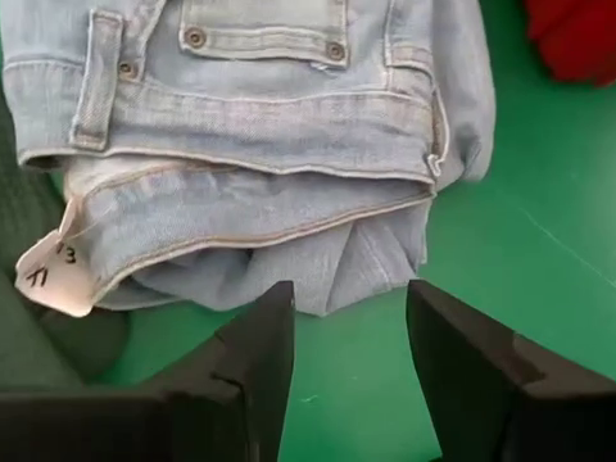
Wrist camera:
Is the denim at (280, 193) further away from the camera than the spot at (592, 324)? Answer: no
